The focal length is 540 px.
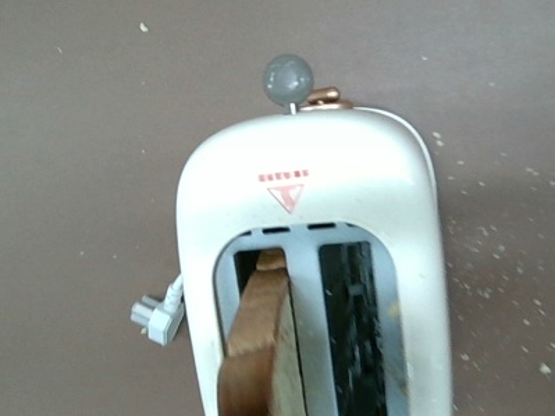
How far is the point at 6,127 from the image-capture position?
1.526ft

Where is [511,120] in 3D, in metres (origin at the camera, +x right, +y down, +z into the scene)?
(0.167, -0.063, 0.371)

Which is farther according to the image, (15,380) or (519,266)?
(15,380)

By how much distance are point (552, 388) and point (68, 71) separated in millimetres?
451

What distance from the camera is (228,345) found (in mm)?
214

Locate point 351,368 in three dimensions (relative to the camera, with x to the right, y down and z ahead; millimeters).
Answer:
(38, 82, 271)

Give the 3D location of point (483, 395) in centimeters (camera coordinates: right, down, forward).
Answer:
(16.3, 14.9, 40.5)

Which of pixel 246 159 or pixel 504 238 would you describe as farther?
pixel 504 238

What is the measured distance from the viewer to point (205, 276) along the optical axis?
0.875ft

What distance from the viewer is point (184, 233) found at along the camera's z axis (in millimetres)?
267

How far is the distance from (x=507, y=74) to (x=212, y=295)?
25.7 cm

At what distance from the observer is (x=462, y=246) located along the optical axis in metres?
0.39

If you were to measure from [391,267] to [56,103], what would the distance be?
0.33 metres

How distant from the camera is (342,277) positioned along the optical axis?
268 mm

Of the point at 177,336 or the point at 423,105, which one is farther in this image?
the point at 177,336

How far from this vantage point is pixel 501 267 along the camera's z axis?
0.39 m

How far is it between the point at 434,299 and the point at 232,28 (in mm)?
261

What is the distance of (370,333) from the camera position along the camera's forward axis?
0.27m

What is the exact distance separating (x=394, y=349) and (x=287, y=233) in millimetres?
76

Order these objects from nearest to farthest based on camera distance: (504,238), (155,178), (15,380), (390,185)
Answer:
(390,185) → (504,238) → (155,178) → (15,380)

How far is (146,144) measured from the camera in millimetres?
438

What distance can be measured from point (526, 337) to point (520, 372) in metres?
0.03

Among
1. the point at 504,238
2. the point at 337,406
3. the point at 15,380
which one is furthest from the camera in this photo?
the point at 15,380
